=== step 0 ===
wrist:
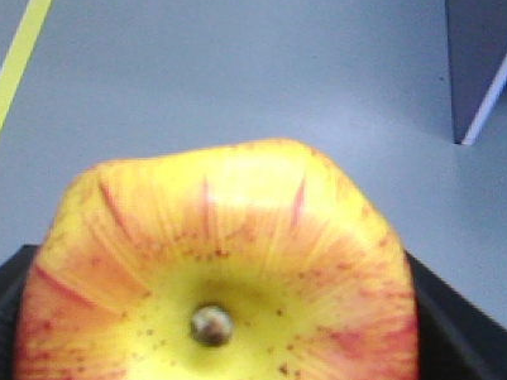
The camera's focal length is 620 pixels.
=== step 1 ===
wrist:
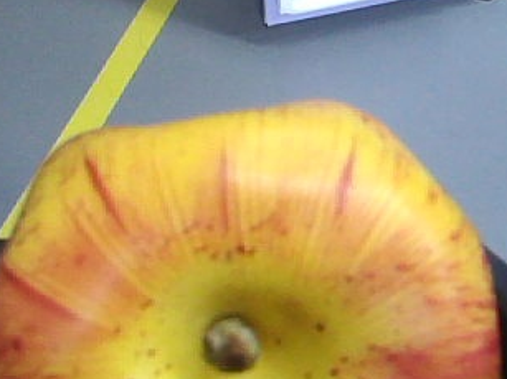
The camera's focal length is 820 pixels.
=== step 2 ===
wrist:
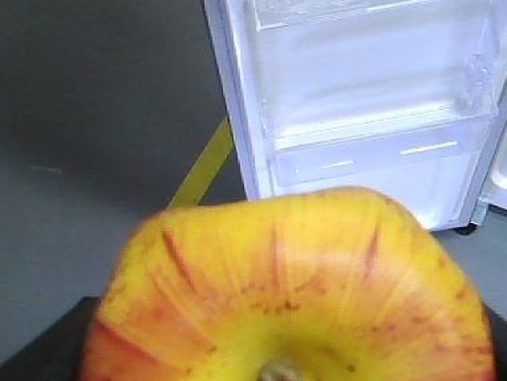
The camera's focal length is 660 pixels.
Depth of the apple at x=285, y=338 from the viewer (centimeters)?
9.7 cm

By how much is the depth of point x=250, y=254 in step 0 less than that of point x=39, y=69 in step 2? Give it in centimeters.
146.9 cm

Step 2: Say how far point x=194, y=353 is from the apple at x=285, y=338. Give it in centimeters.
1.4 cm

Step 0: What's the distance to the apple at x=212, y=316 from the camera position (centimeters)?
9.5 cm

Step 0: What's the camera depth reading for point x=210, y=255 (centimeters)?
9.3 cm

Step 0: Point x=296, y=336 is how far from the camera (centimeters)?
9.4 cm

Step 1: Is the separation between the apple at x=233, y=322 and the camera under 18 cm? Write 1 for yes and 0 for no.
1

